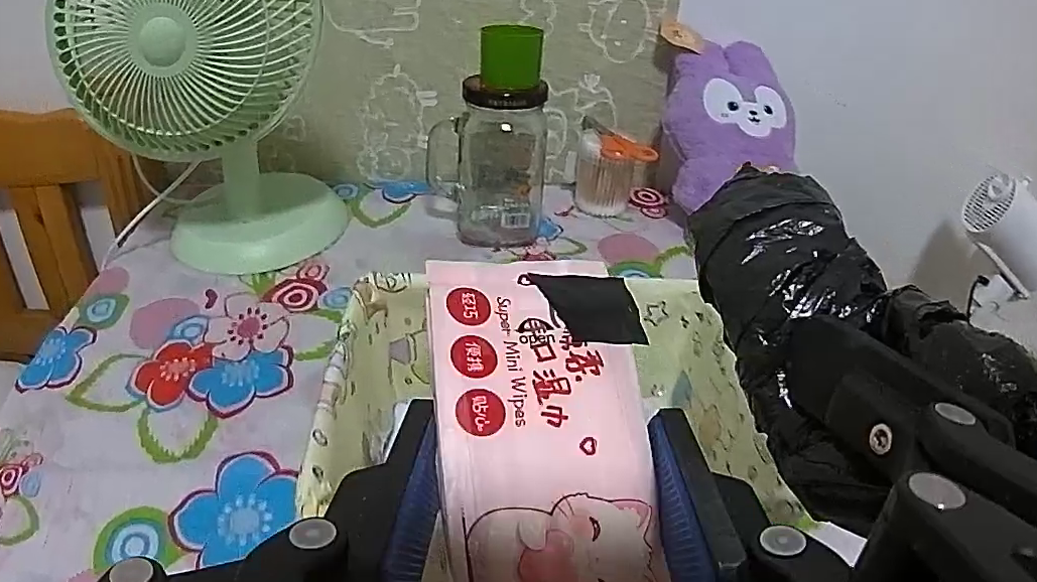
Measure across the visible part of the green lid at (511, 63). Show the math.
Physical size: about 5.4 cm
Edge pixels: (511, 24), (511, 90)
Size in the image = 90 - 24 = 66 px
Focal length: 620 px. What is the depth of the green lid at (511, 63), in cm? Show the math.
Distance = focal length * physical size / size in the image = 620 * 5.4 / 66 = 50.7 cm
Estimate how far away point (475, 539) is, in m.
0.093
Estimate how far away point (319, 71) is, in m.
0.585
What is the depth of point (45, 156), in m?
0.535
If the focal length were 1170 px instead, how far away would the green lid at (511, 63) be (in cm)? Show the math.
Distance = focal length * physical size / size in the image = 1170 * 5.4 / 66 = 95.7 cm
